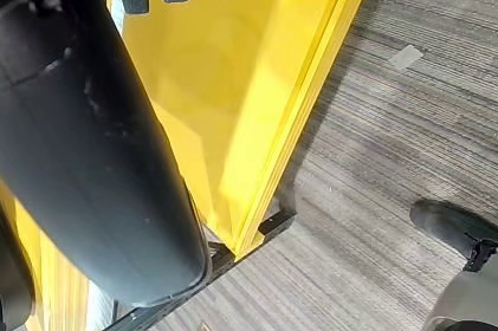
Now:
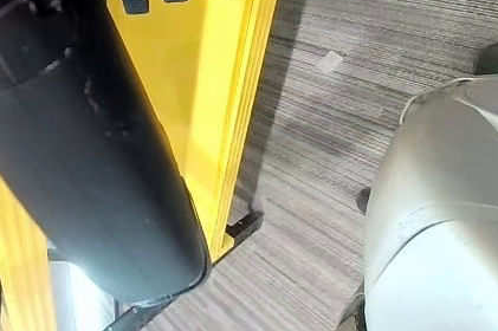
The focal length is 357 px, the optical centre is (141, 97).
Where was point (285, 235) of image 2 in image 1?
[317, 238]
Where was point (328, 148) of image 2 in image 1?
[385, 151]
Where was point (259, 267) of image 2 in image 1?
[281, 268]
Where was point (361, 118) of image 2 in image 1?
[432, 123]
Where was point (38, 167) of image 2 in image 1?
on the gripper
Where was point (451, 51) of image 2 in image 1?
out of view
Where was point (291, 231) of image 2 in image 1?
[325, 234]
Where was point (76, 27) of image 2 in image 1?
on the gripper
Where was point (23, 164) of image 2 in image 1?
on the gripper
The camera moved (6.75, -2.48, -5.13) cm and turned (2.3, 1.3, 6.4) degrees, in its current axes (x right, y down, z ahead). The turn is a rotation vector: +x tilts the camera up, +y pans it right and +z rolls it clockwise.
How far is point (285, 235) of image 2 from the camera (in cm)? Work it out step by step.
Match in image 1: (317, 238)
Lens distortion: small
Without the rotation = (317, 238) rotated by (-2.3, -1.3, -6.4) degrees = (325, 233)
Shift in x = 325 − 285 = 40 px
Pixels from centre = 325 − 141 = 184 px
Depth = (focal length × move right − pixels from centre × move ahead) / shift = (357 × 6.75 − 184 × (-5.13)) / 40 = (2409.75 − (-943.92)) / 40 = 3353.67 / 40 = 83.8 cm
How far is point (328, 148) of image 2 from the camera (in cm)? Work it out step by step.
Match in image 1: (385, 151)
Lens distortion: small
Without the rotation = (385, 151) rotated by (-2.3, -1.3, -6.4) degrees = (380, 138)
Shift in x = 380 − 328 = 52 px
Pixels from centre = 380 − 141 = 239 px
Depth = (focal length × move right − pixels from centre × move ahead) / shift = (357 × 6.75 − 239 × (-5.13)) / 52 = (2409.75 − (-1226.07)) / 52 = 3635.82 / 52 = 69.9 cm
